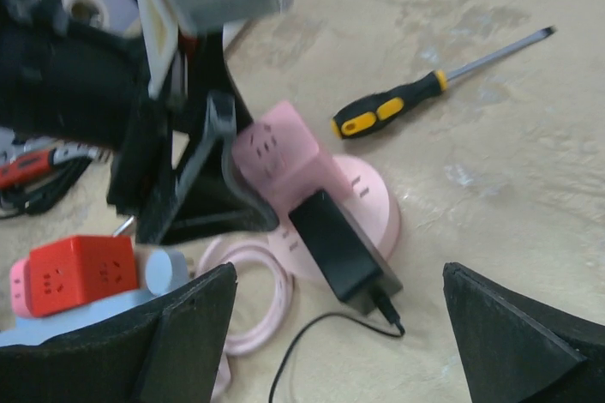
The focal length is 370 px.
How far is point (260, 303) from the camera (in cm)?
30.4
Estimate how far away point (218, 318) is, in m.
0.123
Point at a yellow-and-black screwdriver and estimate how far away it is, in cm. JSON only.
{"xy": [374, 111], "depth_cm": 30.7}
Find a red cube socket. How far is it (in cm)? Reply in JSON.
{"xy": [84, 270], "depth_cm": 32.4}
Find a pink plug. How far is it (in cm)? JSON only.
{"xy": [285, 163], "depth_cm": 23.4}
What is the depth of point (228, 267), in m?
0.134
